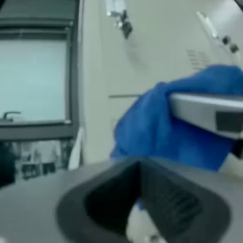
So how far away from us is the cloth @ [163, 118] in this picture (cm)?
14.1
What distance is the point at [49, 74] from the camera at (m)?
0.935
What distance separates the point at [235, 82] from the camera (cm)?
11.2
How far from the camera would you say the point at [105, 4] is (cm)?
22.9
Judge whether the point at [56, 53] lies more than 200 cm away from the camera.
no
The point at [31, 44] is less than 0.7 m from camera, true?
no
